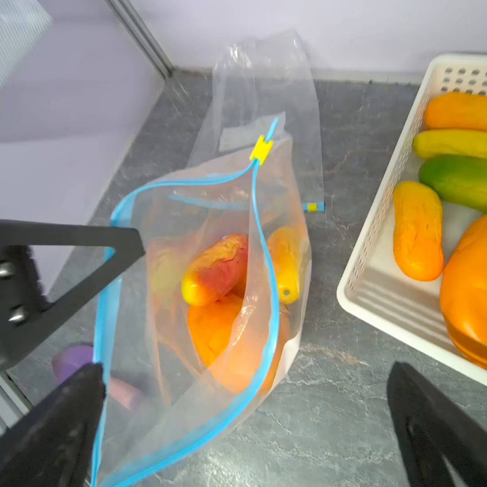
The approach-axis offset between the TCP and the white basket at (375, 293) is 24.0 cm.
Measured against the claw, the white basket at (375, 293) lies right.
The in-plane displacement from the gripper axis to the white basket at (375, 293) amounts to 16.9 cm right and 16.9 cm down.
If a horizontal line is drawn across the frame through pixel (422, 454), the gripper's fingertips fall above it.
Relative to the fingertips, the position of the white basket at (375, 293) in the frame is higher.
